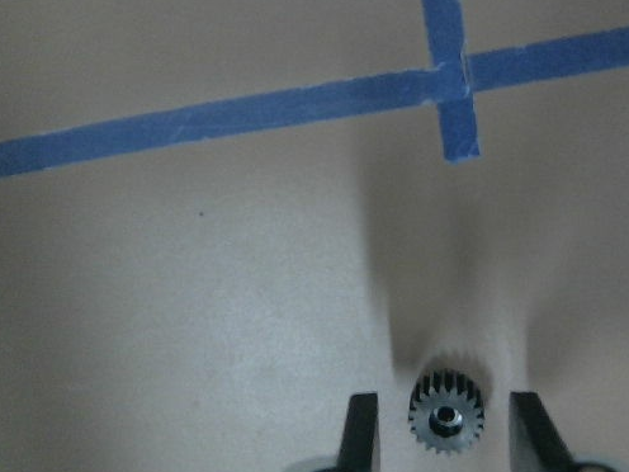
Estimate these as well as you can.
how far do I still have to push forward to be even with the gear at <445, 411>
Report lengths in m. 0.010 m ahead.
